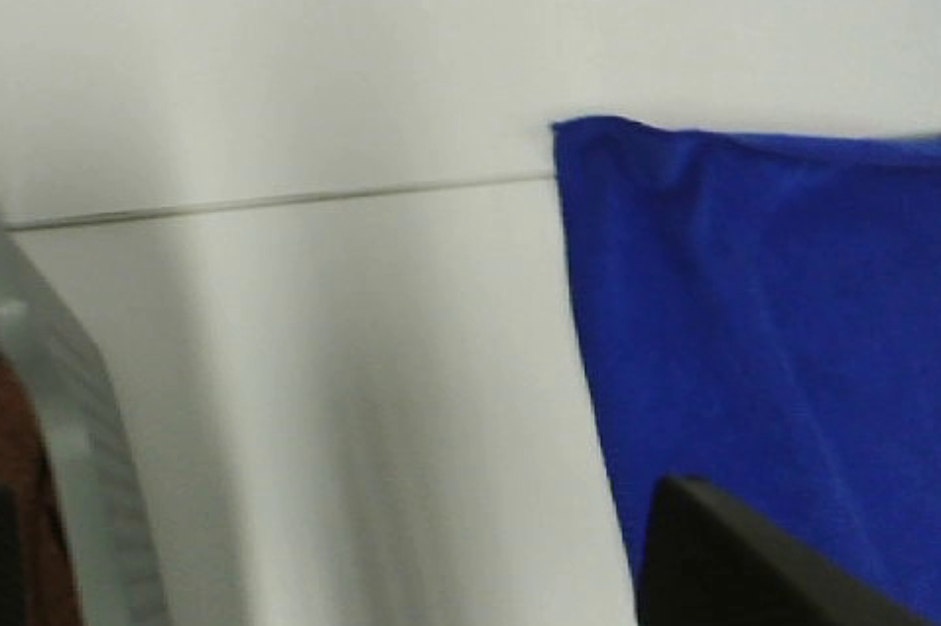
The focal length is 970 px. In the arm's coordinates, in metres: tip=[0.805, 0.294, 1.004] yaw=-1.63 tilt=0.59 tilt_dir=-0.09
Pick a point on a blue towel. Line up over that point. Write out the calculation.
Blue towel: at (770, 280)
Spot straight below the gripper: (301, 531)
Offset right in the picture ≈ 0.196 m
Offset up in the picture ≈ 0.106 m
Picture right, in the arm's axes = (cos(yaw), sin(yaw)) = (cos(-1.63), sin(-1.63)) = (-0.059, -0.998)
Picture up, in the arm's axes = (-sin(yaw), cos(yaw)) = (0.998, -0.059)
Move = offset right · picture right + offset up · picture up = 0.196 · (-0.059, -0.998) + 0.106 · (0.998, -0.059) = (0.094, -0.202) m
Target = tip + move = (0.805, 0.294) + (0.094, -0.202) = (0.899, 0.092) m
Length of the move = √(0.094² + (-0.202)²) = 0.223 m
Already lined up (within 0.02 m)? 0.223 ≥ 0.02, so no
